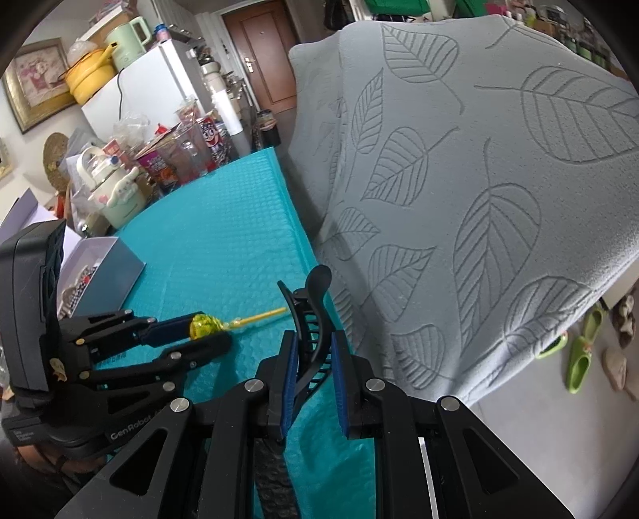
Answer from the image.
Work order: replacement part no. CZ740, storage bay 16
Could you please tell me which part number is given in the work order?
The part number given is CZ740.

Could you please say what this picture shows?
It shows two black grippers working over a turquoise-covered table in a cluttered home, beside a large grey cloth with a leaf pattern.

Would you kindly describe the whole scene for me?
A wide-angle, tilted view shows a home interior with a table under a turquoise cover, crowded with jars, bottles and containers at its far end. Black gripper parts reach in from the bottom, and another black gripper on the left holds something yellow-green with a thin yellow stick. A pale grey cloth with a leaf pattern fills much of the right side, with green slippers on the floor beyond it and a brown door in the background.

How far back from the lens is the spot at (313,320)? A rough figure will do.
The spot at (313,320) sits about 13 cm away.

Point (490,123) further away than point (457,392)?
no

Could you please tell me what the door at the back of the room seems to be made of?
Brown wood, it seems.

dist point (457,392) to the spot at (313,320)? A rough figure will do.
About 21 cm, straight-line.

